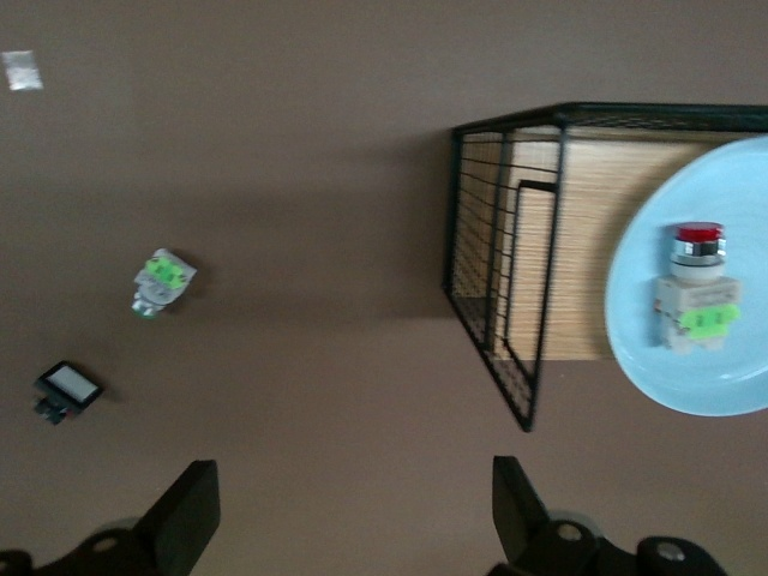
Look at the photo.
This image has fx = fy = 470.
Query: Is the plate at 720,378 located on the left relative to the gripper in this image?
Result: no
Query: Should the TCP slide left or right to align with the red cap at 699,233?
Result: right
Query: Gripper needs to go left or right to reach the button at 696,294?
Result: right
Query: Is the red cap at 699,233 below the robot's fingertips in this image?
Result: no
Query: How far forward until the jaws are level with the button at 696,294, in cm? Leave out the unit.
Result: 13.8
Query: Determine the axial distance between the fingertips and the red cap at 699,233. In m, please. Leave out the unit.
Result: 0.135
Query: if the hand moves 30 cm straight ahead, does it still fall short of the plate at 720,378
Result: no
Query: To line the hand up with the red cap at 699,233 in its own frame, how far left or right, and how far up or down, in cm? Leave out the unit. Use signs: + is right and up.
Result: (20.6, 8.8)
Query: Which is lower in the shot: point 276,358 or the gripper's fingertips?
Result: the gripper's fingertips
